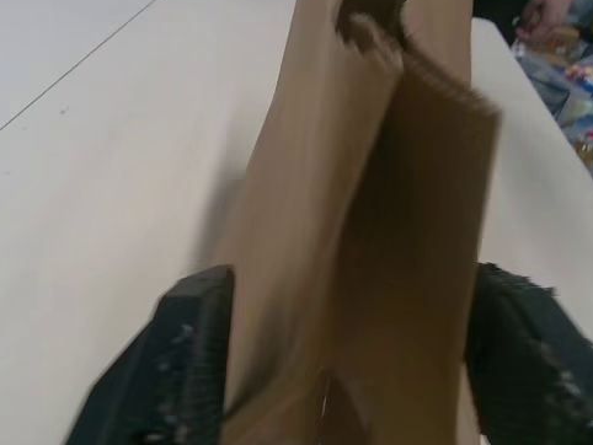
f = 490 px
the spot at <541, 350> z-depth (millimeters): 66
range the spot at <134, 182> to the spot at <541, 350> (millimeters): 235
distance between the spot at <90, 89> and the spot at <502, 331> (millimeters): 338
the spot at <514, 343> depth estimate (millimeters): 71
